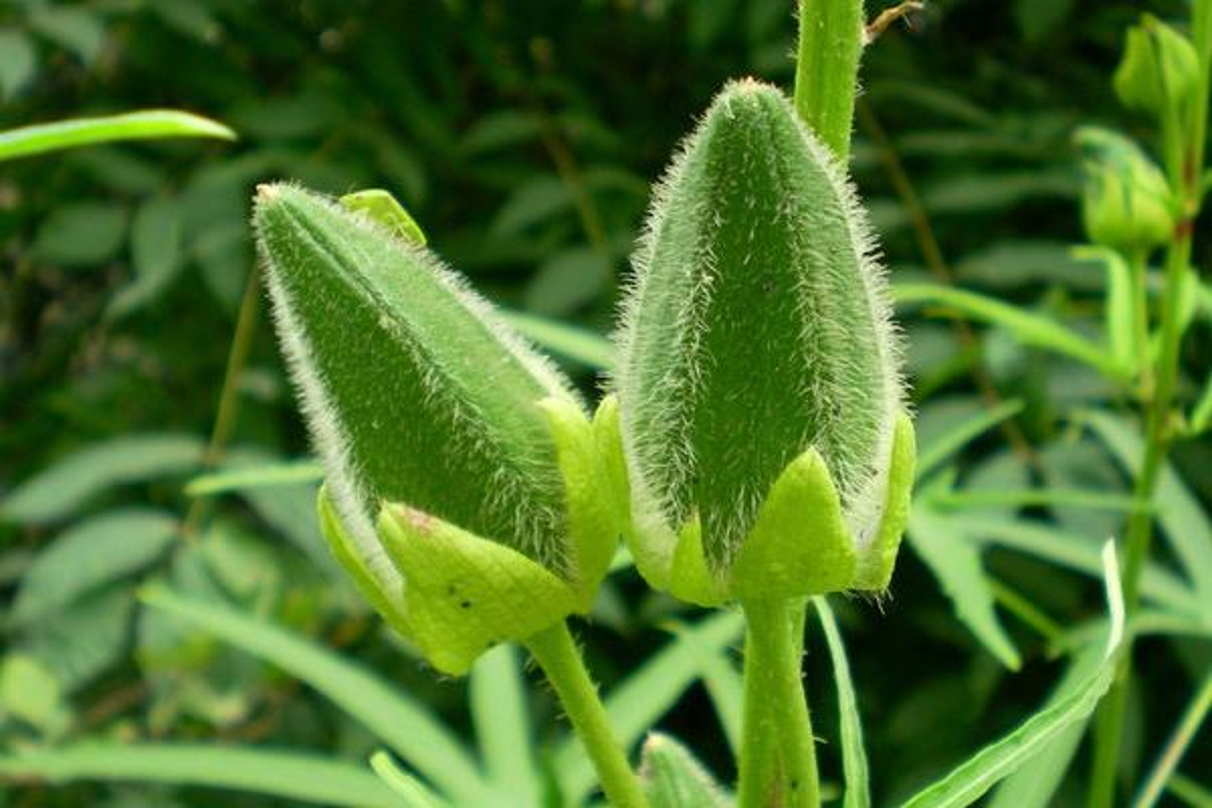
Operator: how long is the thing, the fuzzy okra pod near x=760, y=368
Report lengths in cm. Digits only.
Robot: 5.0
Operator: Am I right that the fuzzy okra pod near x=760, y=368 is wider than 6 cm?
Robot: no
Operator: how long is the green sepal near x=584, y=497
Report lengths in cm. Digits only.
Robot: 2.1
